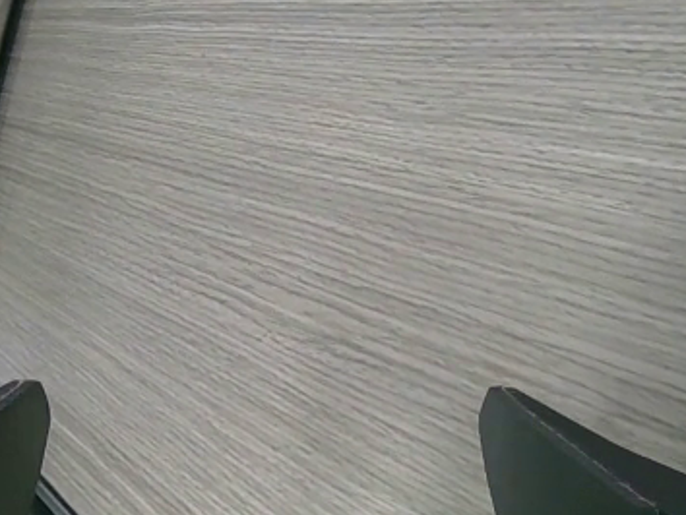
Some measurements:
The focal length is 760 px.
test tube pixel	Not in frame.
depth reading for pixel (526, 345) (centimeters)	20
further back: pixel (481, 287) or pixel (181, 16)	pixel (181, 16)
